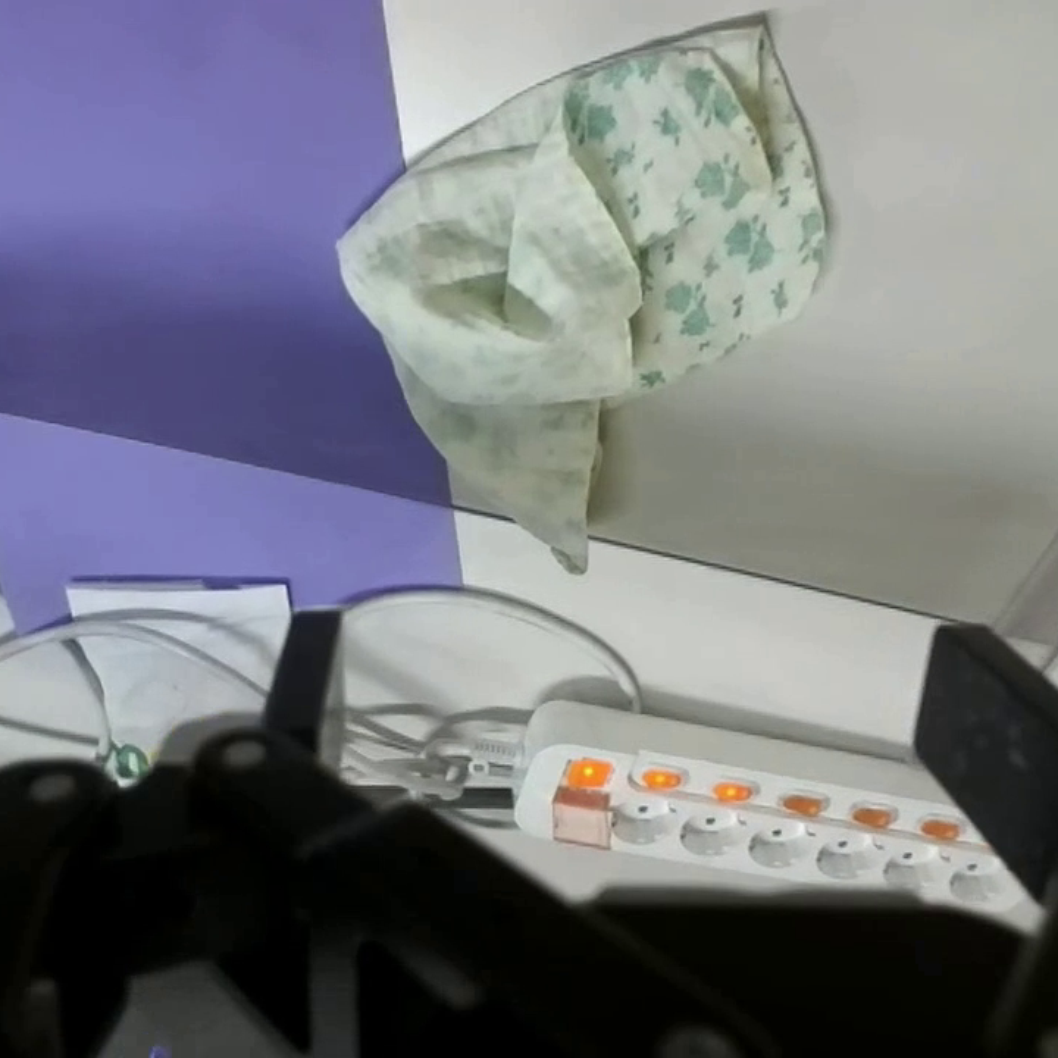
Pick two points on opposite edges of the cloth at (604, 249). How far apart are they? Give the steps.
True span ≈ 16.0 cm
Endpoints: (462, 130), (728, 353)
Span in the image = sqrt((728 - 462)^2 + (353 - 130)^2) = 347 px
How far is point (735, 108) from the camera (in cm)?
43.1
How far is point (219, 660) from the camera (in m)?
0.623
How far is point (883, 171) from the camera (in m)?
0.466
